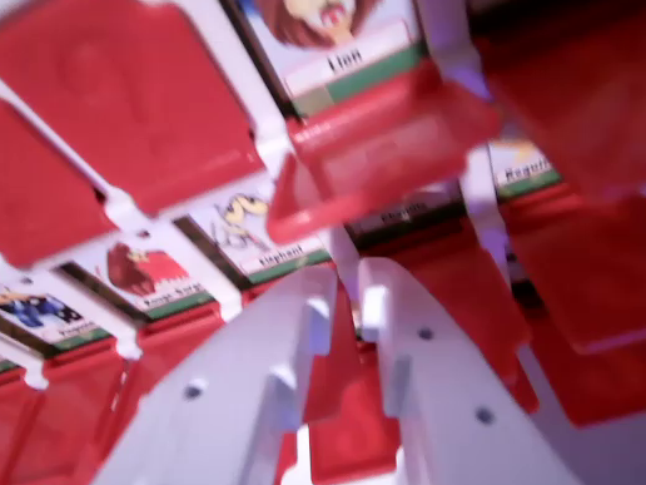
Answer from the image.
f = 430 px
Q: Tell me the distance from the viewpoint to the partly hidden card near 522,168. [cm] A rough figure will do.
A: It's about 9 cm away.
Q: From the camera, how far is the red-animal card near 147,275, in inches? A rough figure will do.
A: 4 in, roughly.
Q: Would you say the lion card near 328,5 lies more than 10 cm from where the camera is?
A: Nope
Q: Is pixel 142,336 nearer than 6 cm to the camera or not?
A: Nope
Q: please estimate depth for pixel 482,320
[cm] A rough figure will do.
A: Roughly 8 cm from the viewpoint.
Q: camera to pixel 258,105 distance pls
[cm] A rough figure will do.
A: Estimated at 7 cm.
